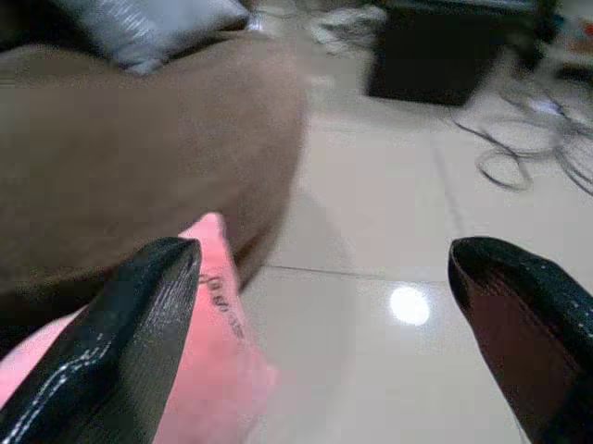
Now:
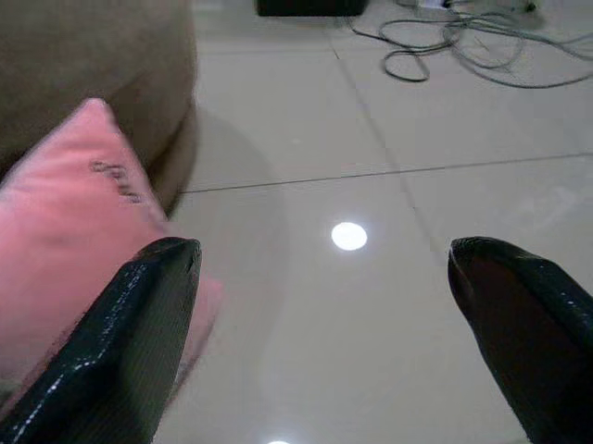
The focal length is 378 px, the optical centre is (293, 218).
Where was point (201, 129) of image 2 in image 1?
[290, 204]
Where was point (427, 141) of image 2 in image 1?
hidden
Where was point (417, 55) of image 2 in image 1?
[519, 160]
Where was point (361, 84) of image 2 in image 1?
[455, 183]
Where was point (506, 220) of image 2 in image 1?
out of view
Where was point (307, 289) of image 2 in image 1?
[361, 401]
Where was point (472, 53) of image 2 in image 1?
[581, 164]
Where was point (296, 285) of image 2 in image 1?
[352, 393]
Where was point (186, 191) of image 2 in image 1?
[265, 264]
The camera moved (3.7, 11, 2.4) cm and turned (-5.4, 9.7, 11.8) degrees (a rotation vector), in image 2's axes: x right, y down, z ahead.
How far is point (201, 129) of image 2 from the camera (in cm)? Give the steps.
Same point in image 1: (290, 204)
Lens distortion: small
Corrected for the turn = (290, 204) rotated by (5.4, -9.7, -11.8) degrees = (219, 175)
Disparity in y = 175 - 129 = 46 px
Pixels from centre = 175 - 218 = -43 px
Depth = (focal length * move down - pixels from centre * move ahead) / disparity = (378 * 11 - (-43) * 2.4) / 46 = (4158 - (-103.2)) / 46 = 4261.2 / 46 = 92.6 cm
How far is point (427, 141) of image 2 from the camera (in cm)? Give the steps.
Same point in image 1: hidden, so can't triangulate
Estimated depth: about 94.9 cm
